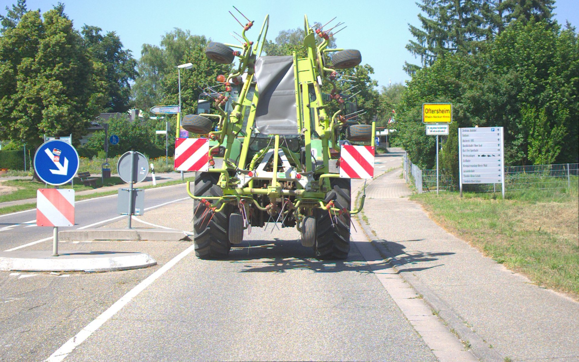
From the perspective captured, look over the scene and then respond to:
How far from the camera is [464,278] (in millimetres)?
12881

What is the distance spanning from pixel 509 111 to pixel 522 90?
0.92 metres

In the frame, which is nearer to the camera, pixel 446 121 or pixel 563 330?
pixel 563 330

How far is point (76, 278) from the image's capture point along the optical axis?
13290 mm

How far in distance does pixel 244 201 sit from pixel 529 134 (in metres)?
27.5

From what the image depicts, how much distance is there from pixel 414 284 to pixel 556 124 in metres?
27.3

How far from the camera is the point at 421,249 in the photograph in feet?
55.7

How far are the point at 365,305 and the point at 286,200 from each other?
2.61m

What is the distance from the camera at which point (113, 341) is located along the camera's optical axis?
880cm

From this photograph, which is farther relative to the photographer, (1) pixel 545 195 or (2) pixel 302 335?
(1) pixel 545 195

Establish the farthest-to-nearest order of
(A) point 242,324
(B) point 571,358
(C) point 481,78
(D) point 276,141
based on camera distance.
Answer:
(C) point 481,78, (D) point 276,141, (A) point 242,324, (B) point 571,358

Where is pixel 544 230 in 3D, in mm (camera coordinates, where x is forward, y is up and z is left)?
(18776, -968, -4668)

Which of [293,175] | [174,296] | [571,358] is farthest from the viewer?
[293,175]

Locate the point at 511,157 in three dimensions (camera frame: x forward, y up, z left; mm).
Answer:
(32673, 625, -7078)

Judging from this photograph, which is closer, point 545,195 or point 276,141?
point 276,141

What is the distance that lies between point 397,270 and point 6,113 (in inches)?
1776

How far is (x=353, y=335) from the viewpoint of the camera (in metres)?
9.09

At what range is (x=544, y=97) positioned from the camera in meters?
38.4

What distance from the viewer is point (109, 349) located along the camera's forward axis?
851cm

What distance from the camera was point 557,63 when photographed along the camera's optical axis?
39117 millimetres

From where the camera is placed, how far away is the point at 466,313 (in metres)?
10.1

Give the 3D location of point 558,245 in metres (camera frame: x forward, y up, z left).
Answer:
(16.71, -1.09, -4.38)

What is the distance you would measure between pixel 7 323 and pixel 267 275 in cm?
467
